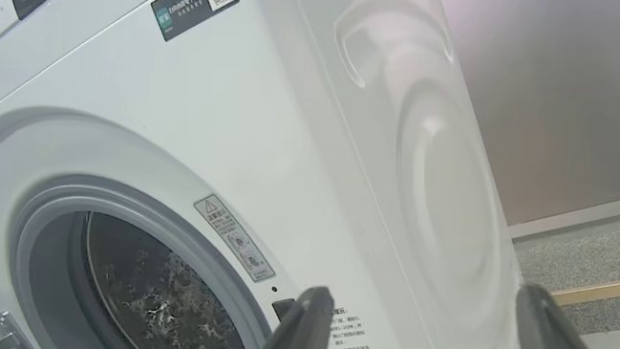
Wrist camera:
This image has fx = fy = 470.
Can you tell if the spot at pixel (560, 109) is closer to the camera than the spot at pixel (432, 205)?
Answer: nope
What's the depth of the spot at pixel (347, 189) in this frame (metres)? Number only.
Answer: 0.346
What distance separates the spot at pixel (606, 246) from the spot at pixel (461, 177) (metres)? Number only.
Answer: 0.678
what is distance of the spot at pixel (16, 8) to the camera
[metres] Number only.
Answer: 0.425
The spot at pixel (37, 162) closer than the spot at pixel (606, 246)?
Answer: yep
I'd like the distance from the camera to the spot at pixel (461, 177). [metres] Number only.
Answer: 0.563
